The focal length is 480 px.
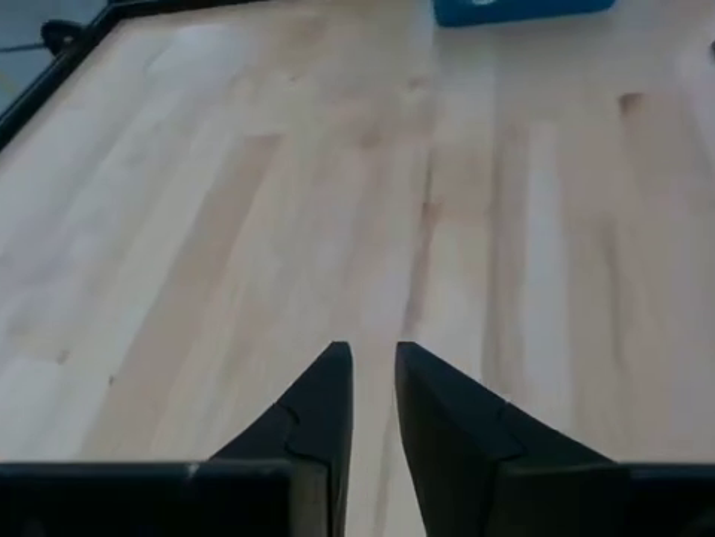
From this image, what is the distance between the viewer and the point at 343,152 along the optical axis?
0.42 m

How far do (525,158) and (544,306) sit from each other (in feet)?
0.45

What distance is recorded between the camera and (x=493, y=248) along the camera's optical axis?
33.3 cm

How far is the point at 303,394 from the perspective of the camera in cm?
7.7

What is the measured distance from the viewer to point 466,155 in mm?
395

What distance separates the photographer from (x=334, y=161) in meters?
0.42

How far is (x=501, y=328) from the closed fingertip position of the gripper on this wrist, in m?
0.20

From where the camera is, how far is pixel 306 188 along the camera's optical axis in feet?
1.31

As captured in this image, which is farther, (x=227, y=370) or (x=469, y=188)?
(x=469, y=188)

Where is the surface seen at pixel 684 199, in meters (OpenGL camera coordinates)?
(0.217, 0.046, -0.334)

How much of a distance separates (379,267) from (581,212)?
14.4 centimetres

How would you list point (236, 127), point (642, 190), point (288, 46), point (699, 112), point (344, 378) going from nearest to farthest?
point (344, 378)
point (642, 190)
point (699, 112)
point (236, 127)
point (288, 46)

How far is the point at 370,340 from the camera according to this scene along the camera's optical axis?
0.996 ft

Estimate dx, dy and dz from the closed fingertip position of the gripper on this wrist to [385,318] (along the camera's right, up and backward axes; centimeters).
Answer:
(1.5, -1.2, -20.3)

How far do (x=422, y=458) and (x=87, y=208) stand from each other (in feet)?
1.46

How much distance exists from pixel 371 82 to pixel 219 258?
0.24 m

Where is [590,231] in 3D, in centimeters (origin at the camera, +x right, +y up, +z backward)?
(15.4, 2.4, -33.0)

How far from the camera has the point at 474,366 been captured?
283mm

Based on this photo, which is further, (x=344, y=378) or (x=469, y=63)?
(x=469, y=63)

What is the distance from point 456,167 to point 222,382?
0.785 feet

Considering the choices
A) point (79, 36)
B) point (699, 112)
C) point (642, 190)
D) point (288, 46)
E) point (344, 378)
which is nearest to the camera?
point (344, 378)

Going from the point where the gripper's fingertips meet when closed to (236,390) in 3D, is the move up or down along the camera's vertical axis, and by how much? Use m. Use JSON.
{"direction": "down", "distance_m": 0.056}

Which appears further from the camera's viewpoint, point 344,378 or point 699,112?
point 699,112

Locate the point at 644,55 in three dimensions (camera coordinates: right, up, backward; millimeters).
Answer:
(251, 186, -440)

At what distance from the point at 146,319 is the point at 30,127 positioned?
37.4cm

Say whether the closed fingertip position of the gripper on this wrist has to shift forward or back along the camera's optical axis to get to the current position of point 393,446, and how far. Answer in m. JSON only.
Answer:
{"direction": "forward", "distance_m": 0.152}

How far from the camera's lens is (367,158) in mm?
412
